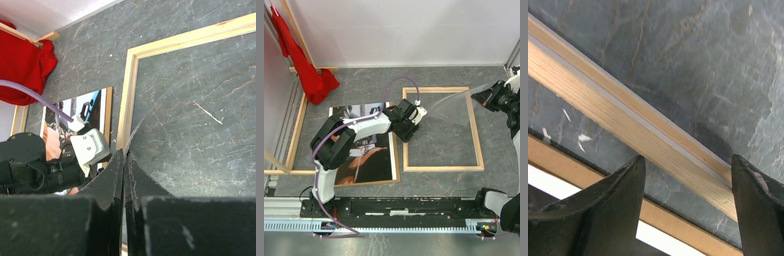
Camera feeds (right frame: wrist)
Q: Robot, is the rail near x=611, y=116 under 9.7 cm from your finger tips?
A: Yep
